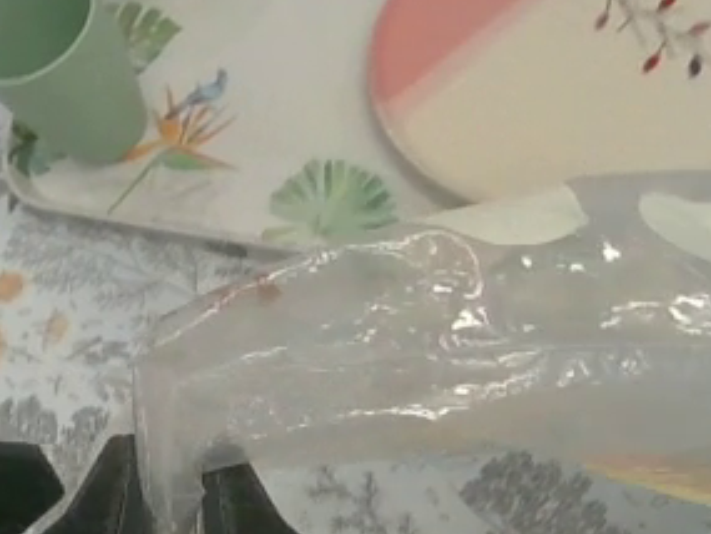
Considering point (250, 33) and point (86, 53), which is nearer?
point (86, 53)

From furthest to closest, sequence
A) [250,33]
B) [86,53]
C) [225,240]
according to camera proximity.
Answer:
[250,33], [225,240], [86,53]

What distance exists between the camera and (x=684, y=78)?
535 millimetres

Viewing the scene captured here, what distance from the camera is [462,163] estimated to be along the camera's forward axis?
530 mm

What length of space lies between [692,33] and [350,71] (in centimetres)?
17.6

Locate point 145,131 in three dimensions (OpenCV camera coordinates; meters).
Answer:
(-0.125, -0.081, 0.579)

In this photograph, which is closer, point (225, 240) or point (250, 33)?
point (225, 240)

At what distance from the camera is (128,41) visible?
0.611 meters

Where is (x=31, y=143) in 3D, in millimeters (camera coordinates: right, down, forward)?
(-199, -77, 587)

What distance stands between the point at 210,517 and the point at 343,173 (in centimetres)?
45.0

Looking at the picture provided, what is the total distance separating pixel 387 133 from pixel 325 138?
41 millimetres

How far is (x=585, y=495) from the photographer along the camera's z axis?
1.529ft

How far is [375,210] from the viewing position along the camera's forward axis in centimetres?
53.6

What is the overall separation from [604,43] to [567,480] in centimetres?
23.2

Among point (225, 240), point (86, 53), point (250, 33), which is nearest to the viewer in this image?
point (86, 53)

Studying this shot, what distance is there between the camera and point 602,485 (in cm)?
46.7

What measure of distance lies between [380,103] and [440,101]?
0.032 meters

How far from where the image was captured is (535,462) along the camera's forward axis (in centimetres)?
47.4

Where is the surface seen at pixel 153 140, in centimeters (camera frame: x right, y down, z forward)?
(-12.0, -7.5, 57.6)

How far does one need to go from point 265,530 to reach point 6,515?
9.6 cm

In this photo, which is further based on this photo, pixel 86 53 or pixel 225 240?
pixel 225 240

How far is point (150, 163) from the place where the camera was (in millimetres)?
570

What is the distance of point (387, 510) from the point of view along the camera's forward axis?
1.553ft
